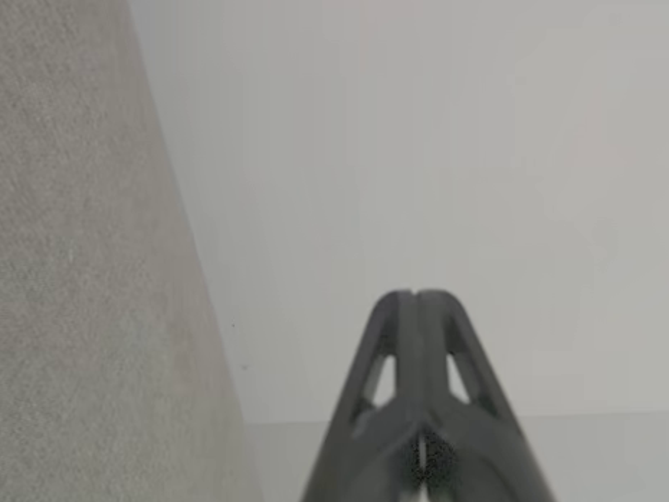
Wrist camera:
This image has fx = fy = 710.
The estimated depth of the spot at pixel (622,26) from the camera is 497 millimetres.
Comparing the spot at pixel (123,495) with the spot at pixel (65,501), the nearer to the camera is the spot at pixel (65,501).
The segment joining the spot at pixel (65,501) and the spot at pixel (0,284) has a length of 94 millimetres.
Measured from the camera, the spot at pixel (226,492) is 530 millimetres away.
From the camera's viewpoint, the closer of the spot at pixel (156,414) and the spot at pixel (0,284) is the spot at pixel (0,284).
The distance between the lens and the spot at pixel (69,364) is 295 millimetres.
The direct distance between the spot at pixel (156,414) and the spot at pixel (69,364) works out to 101 millimetres.
